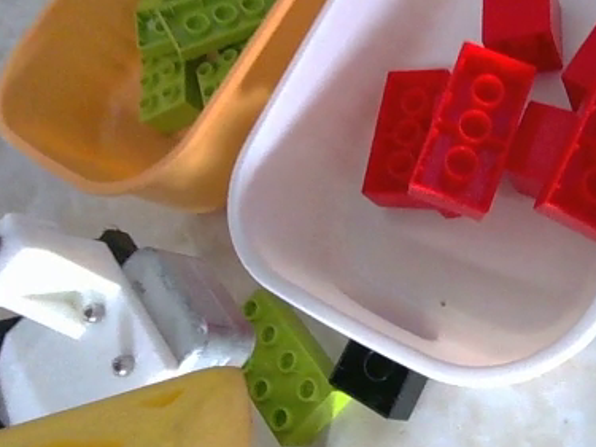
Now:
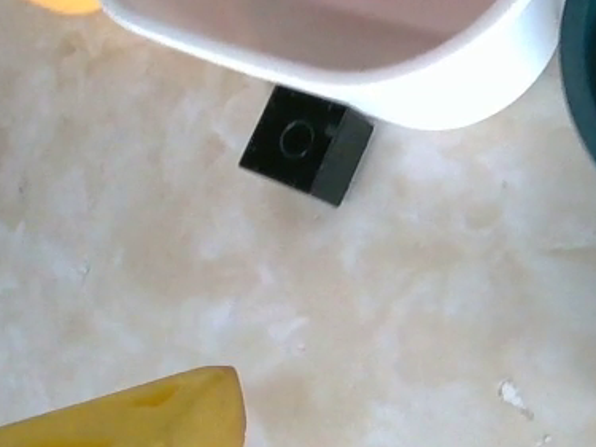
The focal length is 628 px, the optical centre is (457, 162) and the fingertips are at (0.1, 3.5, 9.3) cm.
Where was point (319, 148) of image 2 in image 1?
[398, 377]
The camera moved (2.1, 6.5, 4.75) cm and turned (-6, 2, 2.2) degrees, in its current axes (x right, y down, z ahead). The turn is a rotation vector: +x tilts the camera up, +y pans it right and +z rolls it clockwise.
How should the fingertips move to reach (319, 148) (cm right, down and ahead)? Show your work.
In image 1: (398, 377)
Lens distortion: small
Without the rotation = (398, 377) rotated by (6, -2, -2.2) degrees = (385, 309)
Disparity in y = 309 - 148 = 161 px
Pixels from centre = 309 - 162 = 147 px
Depth = (focal length · move down - pixels from centre · move ahead) / disparity = (628 · 6.5 - 147 · 4.75) / 161 = (4082 - 698.25) / 161 = 3383.75 / 161 = 21.0 cm
Right of the camera = (x - centre x) · depth / focal length = (319 - 457) · 21.0 / 628 = -4.6 cm
Down from the camera = (y - centre y) · depth / focal length = (148 - 162) · 21.0 / 628 = -0.5 cm
From the fingertips = (right, down, depth) - fingertips = (-4.6, -0.5, 21.0) - (0.1, 3.5, 9.3) = (-4.7, -4.0, 11.7) cm
Between the fingers? no
